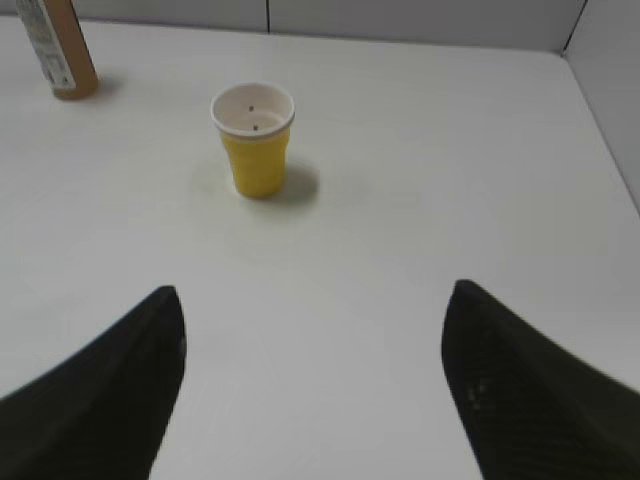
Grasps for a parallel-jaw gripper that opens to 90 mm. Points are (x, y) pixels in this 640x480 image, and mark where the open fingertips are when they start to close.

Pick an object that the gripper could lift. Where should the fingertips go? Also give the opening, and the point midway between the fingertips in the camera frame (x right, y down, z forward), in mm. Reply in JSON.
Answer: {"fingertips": [[203, 136], [306, 128]], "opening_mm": 90, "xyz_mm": [-59, -79, 432]}

